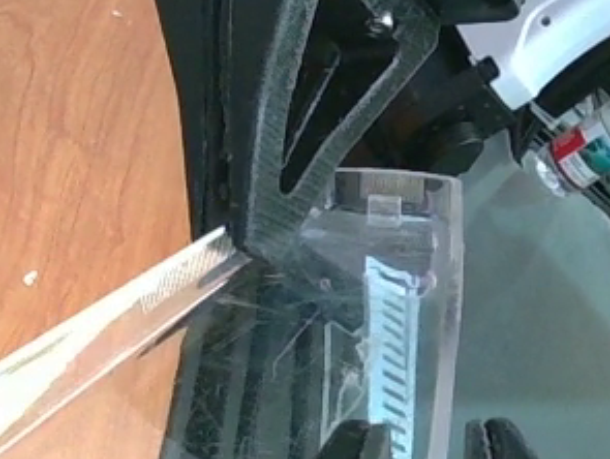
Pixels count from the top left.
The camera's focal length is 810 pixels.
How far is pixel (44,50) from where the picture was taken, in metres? 0.444 m.
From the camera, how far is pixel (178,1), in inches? 6.9 in.
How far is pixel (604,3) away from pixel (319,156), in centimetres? 27.7 cm.
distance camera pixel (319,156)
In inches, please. 7.4 in.
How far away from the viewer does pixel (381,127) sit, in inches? 18.0 in.
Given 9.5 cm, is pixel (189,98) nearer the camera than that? Nope.
